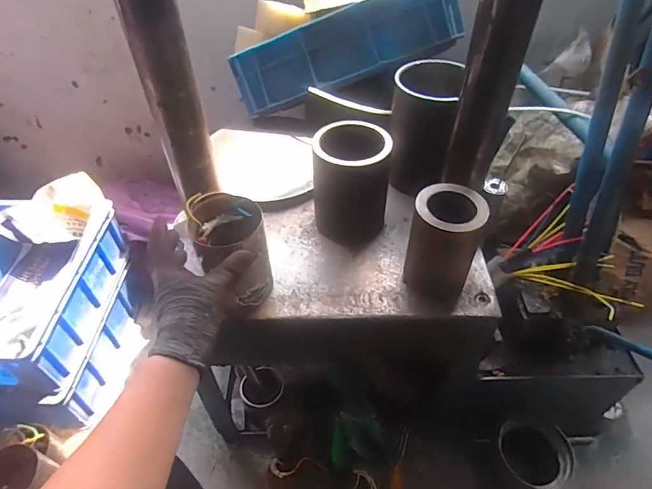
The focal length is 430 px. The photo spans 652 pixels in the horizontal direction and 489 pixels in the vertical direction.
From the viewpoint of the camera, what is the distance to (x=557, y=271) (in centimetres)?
69.5

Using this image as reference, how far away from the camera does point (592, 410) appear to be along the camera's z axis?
830 millimetres

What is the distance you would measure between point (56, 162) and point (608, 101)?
1.336 metres

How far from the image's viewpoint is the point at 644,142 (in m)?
0.697

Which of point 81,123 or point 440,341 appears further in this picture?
point 81,123

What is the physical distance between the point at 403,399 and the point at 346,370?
0.127m

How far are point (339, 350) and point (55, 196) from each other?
2.251ft

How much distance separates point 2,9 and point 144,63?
2.747ft

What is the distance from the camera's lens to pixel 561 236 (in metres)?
0.693

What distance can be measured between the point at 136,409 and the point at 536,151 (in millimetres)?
762

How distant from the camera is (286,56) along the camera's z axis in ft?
2.644

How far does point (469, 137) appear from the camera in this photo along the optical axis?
1.888 feet

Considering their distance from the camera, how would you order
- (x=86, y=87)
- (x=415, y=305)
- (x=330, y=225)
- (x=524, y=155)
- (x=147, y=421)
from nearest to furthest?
1. (x=147, y=421)
2. (x=415, y=305)
3. (x=330, y=225)
4. (x=524, y=155)
5. (x=86, y=87)

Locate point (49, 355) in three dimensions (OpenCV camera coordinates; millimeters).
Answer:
(-514, 207, 804)

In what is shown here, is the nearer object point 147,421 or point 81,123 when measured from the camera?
point 147,421

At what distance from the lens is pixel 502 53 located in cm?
49.6

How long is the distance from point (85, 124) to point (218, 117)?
0.366 metres

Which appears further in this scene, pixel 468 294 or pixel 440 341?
pixel 440 341

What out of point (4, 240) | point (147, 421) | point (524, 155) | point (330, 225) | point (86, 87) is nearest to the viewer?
point (147, 421)

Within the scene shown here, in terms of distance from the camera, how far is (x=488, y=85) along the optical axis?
0.524 meters

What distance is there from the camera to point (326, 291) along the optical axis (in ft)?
2.001

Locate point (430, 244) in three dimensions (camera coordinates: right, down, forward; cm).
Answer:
(13.6, 0.0, 55.8)

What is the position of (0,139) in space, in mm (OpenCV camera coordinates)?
(-912, -296, 1206)
